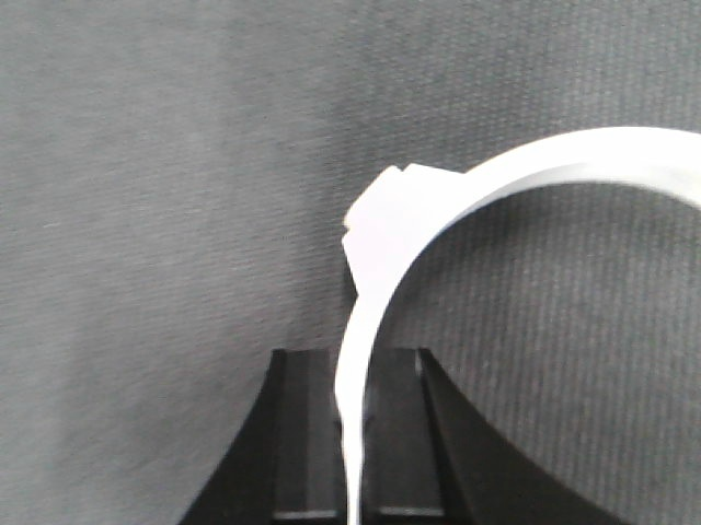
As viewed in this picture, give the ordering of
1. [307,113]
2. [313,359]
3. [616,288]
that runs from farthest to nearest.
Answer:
1. [307,113]
2. [616,288]
3. [313,359]

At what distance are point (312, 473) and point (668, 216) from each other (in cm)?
10.4

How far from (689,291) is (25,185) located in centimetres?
18.1

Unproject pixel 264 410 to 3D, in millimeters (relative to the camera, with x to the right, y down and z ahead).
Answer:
(-14, 28, 90)

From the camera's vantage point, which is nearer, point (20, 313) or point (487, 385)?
point (487, 385)

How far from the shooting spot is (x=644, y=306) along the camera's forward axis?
12.9 cm

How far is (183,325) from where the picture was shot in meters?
0.149

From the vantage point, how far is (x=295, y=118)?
0.151m

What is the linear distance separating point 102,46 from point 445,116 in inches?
4.08

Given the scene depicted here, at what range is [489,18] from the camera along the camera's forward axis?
14.6 centimetres

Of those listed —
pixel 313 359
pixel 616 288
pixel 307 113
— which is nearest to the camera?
pixel 313 359

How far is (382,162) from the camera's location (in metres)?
0.146

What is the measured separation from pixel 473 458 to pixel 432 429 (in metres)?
0.013

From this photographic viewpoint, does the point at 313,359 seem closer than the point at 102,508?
Yes

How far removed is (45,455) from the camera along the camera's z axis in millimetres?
150

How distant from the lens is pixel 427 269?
137mm

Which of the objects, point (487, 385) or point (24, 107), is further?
point (24, 107)

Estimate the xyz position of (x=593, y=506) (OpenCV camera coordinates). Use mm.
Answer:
(30, 32, 67)

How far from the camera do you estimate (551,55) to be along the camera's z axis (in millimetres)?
142

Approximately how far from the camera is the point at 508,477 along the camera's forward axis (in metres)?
0.072

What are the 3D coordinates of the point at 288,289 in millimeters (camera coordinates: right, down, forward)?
(-16, 12, 145)

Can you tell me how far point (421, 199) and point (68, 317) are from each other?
106 mm

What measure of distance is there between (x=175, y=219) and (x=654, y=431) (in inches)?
5.18
